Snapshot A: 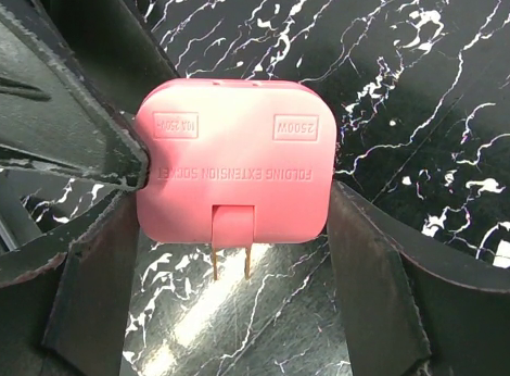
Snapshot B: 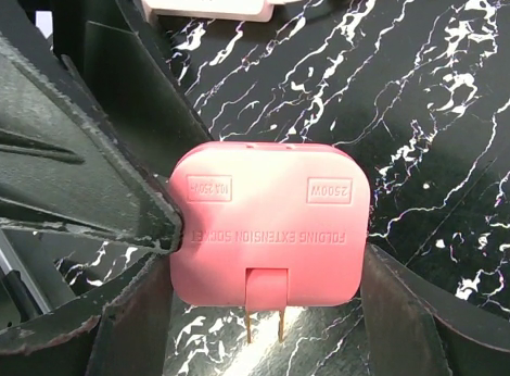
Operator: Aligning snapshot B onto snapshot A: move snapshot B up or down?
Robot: up
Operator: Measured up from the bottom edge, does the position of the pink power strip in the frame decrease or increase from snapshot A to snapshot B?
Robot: decrease
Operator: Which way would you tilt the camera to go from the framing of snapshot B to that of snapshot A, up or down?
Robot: down
